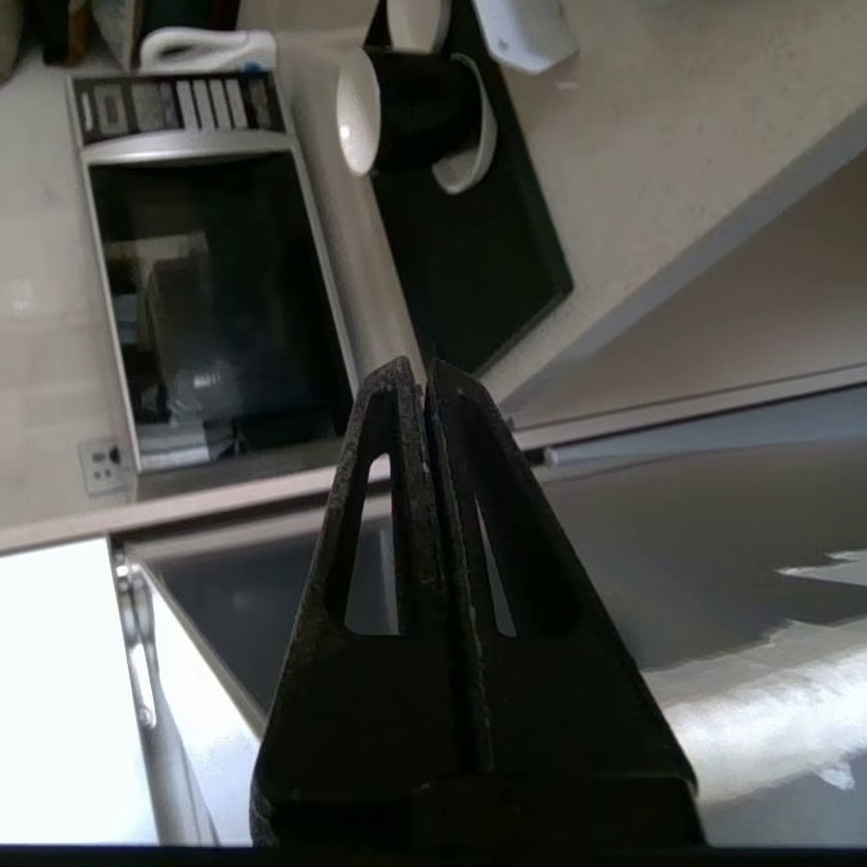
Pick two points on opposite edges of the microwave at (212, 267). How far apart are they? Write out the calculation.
True span ~ 26.7 cm
Edge pixels: (105, 287), (325, 248)
Apparent span = sqrt((325 - 105)**2 + (287 - 248)**2) = 223 px
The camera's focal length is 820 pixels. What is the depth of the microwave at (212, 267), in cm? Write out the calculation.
Depth = focal length * true span / apparent span = 820 * 26.7 / 223 = 98.2 cm
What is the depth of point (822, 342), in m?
1.042
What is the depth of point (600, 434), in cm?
82.1
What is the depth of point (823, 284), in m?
1.085
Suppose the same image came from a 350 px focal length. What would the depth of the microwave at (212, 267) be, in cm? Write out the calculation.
Depth = focal length * true span / apparent span = 350 * 26.7 / 223 = 41.9 cm
